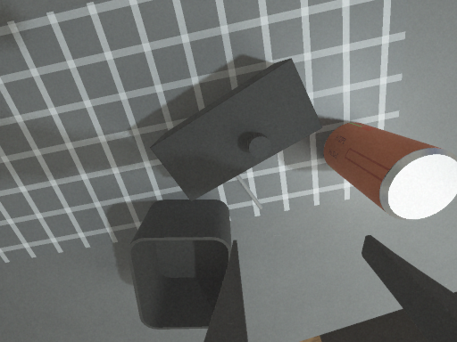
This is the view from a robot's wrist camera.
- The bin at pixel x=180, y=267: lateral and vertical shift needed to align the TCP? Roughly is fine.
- left: 4 inches and down: 7 inches
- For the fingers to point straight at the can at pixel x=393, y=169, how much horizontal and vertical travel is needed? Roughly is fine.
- right: 3 inches and up: 1 inch
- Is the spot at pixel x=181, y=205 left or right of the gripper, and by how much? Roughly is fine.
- left: 4 inches
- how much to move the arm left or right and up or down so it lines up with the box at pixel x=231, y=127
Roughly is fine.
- left: 2 inches and up: 2 inches
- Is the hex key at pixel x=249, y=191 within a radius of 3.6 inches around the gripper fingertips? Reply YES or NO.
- NO
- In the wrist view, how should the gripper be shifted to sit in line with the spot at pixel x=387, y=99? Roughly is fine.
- right: 6 inches and up: 3 inches
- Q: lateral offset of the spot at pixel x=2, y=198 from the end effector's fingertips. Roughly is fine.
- left: 14 inches
